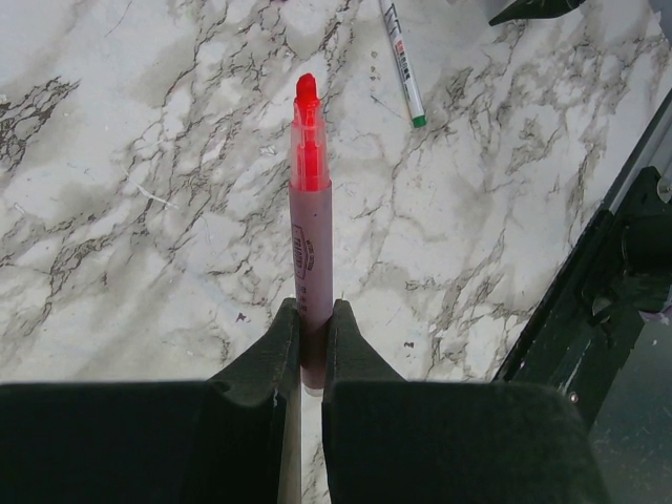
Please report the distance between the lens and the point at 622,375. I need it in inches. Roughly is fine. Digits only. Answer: 18
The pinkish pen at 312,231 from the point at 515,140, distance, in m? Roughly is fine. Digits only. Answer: 0.35
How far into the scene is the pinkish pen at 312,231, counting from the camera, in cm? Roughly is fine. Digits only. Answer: 11
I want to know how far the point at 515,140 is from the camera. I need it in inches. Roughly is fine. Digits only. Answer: 15
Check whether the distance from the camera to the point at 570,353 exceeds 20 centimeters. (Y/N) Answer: Y
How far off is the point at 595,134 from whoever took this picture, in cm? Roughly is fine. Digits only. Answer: 44
